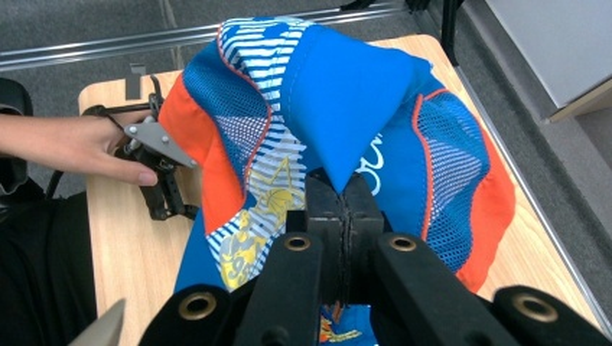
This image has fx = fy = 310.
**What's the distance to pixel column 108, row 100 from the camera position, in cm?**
44.6 centimeters

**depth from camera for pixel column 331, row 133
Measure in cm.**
10.1 centimeters

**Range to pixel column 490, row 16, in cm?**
138.4 centimeters

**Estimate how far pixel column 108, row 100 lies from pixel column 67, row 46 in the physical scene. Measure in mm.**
988 millimeters

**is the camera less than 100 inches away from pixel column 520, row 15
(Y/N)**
Y

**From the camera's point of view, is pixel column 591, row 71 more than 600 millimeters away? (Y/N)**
Y

